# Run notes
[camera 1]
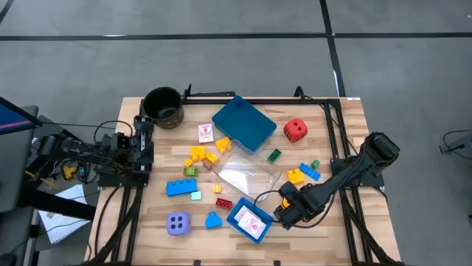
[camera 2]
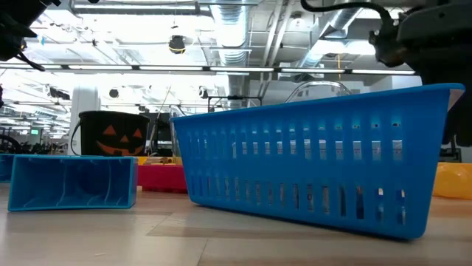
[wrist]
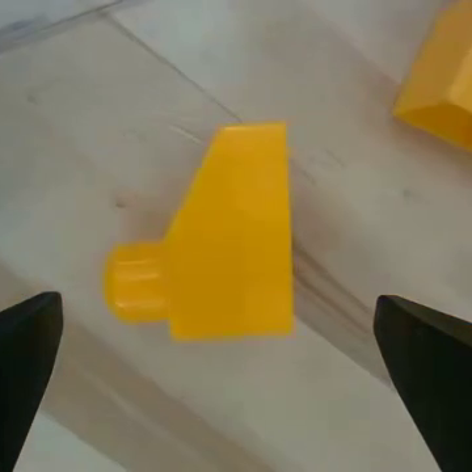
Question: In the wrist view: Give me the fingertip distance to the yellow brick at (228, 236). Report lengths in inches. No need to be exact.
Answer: 1 inch

